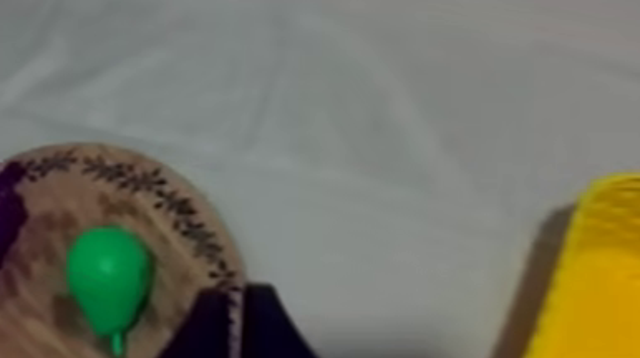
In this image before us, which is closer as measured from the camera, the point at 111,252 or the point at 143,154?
the point at 111,252

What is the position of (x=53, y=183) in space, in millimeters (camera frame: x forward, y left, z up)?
(499, 218, -4)

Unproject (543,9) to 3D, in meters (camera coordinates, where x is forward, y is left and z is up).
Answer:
(0.543, -0.203, 0.150)

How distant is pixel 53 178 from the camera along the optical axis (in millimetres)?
500

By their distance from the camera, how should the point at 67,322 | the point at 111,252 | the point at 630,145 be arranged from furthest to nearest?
the point at 630,145 > the point at 67,322 > the point at 111,252

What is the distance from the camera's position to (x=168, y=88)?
54.4cm

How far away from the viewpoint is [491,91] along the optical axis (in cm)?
54.2

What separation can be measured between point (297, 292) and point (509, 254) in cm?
16.4

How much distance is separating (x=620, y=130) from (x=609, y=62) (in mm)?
73

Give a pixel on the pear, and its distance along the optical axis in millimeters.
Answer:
(111,277), 417 millimeters

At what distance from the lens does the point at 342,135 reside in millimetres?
524

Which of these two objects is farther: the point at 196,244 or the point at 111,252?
the point at 196,244

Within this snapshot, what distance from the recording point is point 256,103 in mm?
538

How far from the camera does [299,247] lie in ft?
1.58

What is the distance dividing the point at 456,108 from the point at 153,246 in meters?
0.27

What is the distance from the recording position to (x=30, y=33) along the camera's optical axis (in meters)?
0.58

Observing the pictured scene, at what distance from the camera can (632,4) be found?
50.4 centimetres

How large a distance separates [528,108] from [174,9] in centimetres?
33.5
